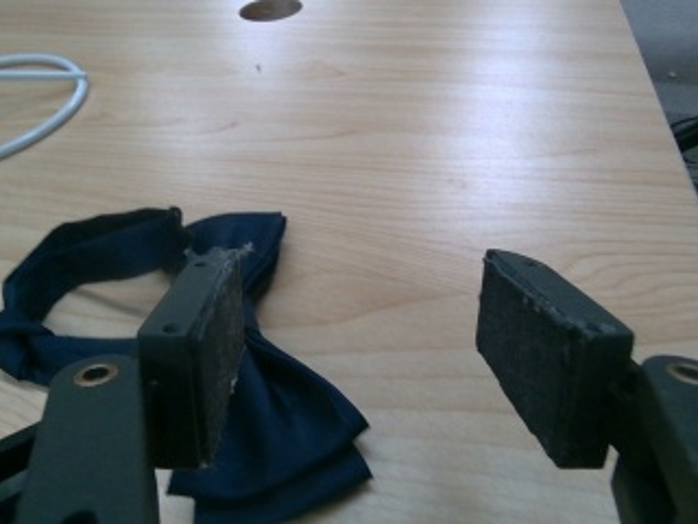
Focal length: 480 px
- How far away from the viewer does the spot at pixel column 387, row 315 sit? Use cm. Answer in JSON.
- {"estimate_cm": 16.8}
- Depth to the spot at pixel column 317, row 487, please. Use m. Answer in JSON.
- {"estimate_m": 0.128}
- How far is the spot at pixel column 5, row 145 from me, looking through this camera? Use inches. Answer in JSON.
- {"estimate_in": 9.6}
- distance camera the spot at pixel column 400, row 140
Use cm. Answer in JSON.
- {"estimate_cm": 23.7}
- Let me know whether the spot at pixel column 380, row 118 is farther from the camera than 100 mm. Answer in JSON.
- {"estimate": true}
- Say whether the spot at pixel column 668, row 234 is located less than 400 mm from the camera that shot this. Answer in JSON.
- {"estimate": true}
